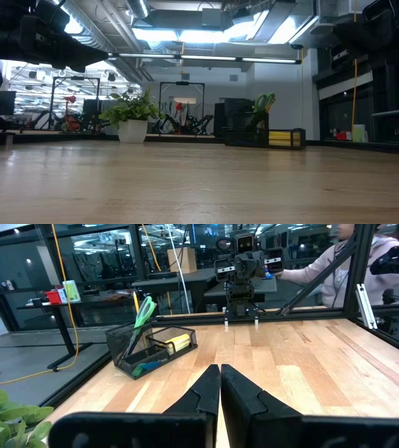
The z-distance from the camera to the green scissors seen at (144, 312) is 0.51 meters.
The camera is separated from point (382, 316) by 0.66 meters.
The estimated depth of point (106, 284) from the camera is 3.48 meters.
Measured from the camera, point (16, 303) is 3.87 meters away.
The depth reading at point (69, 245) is 3.41 meters.
